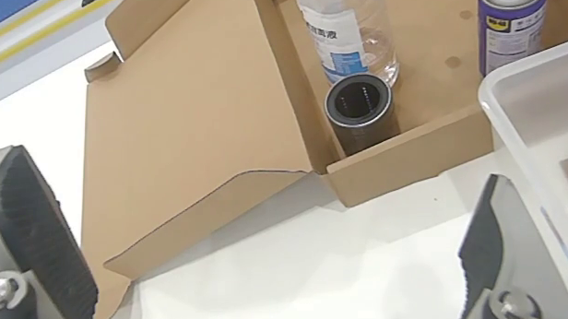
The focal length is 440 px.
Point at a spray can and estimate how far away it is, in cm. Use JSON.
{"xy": [510, 9], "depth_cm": 29.2}
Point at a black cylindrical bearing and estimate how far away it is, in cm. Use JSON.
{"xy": [364, 112], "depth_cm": 34.7}
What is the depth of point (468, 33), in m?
0.403
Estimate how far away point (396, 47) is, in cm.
42.9
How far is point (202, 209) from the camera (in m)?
0.326
